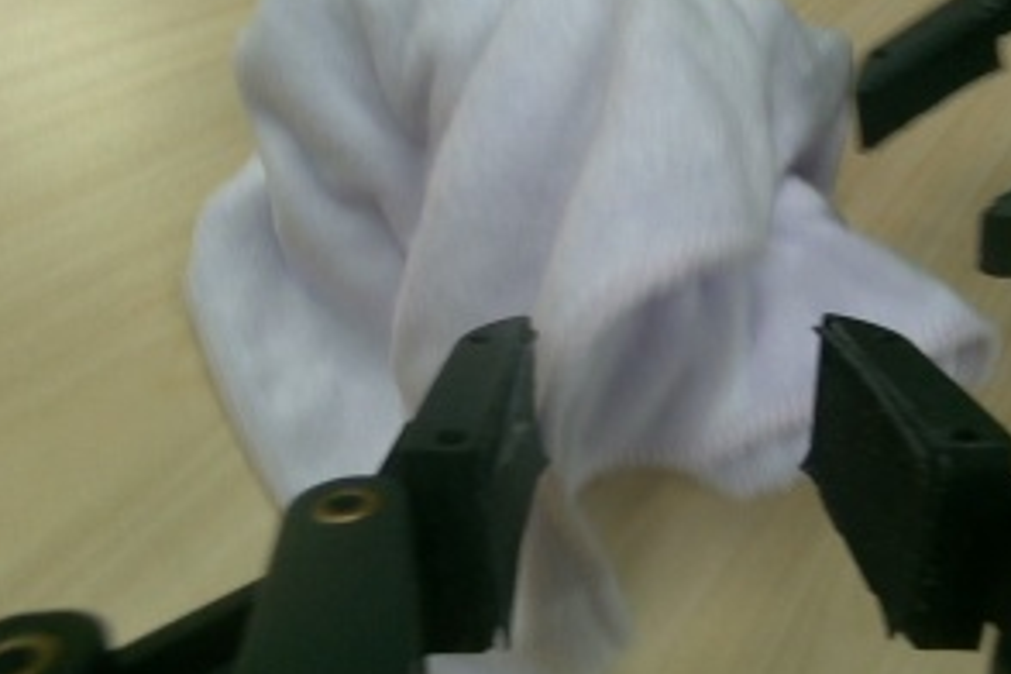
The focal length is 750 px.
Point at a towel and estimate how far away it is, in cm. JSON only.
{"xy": [548, 108], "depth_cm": 15.0}
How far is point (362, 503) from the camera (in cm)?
7.0
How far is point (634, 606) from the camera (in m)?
0.192
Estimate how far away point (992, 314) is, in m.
0.282
